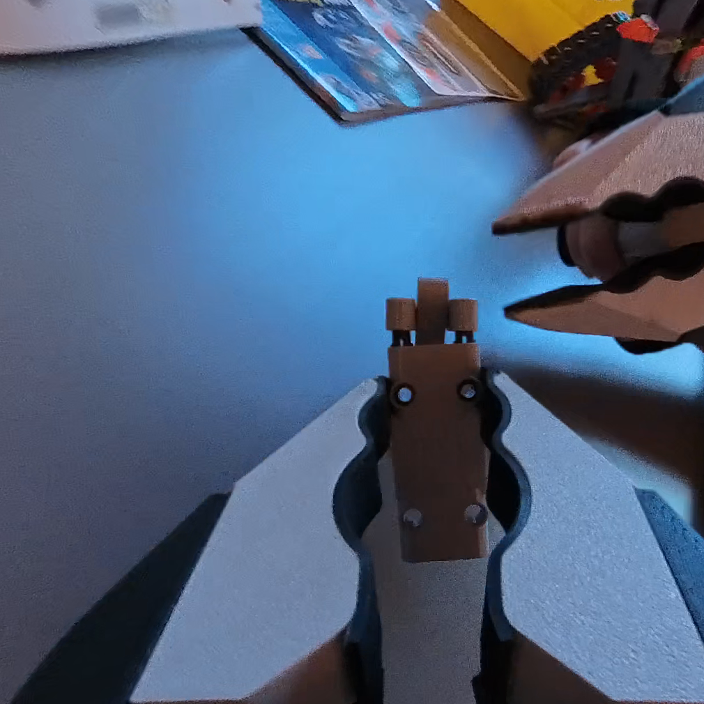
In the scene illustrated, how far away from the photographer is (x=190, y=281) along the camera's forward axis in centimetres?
23.2

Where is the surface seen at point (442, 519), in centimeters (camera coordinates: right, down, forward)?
(2.4, 4.4, 13.9)

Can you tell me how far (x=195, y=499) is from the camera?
0.175 metres

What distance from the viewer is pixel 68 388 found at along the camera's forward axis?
0.186m

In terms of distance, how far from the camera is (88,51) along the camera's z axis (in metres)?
0.297

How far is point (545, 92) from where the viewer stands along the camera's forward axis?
49.5cm

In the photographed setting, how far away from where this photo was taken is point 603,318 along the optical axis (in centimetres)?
16.7

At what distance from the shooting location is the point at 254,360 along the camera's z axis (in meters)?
0.218

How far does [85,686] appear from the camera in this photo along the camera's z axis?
6.6 centimetres

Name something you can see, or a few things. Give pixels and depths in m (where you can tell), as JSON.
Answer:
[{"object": "dark tracked brick model", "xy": [640, 44]}, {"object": "flat blue printed box", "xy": [350, 52], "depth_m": 0.410}, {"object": "small tan-grey brick assembly", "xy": [434, 457], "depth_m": 0.139}, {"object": "grey desk", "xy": [61, 269], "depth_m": 0.214}]

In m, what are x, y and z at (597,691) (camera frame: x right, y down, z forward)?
(0.028, 0.039, 0.056)
